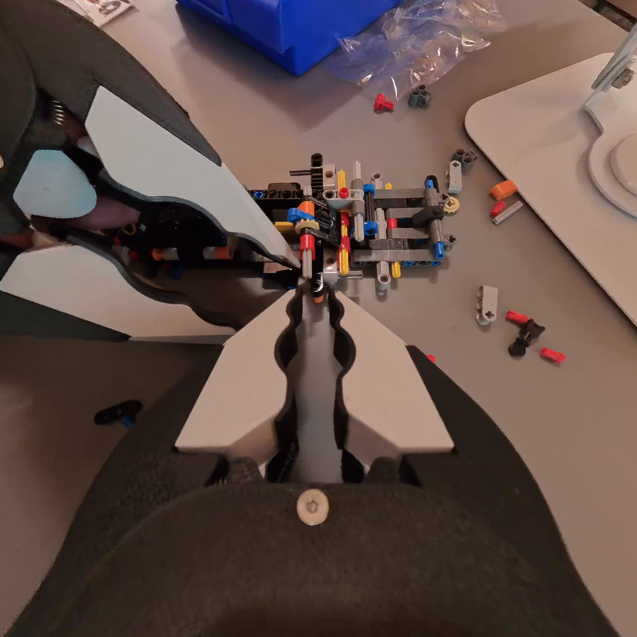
[request] Hey, which is nearer the camera, the blue bin at (290, 26) or point (119, 527)?
[reply] Point (119, 527).
[request] Hey, which is nearer the camera, the partly built lego model at (378, 222) or the white stand plate at (536, 135)?
[reply] The partly built lego model.
[request] Hey, which is nearer the camera, point (105, 189) or the grey connector at (487, 303)?
[reply] Point (105, 189).
[request] Hey, which is nearer the camera, point (366, 286) or point (211, 324)?
[reply] Point (211, 324).
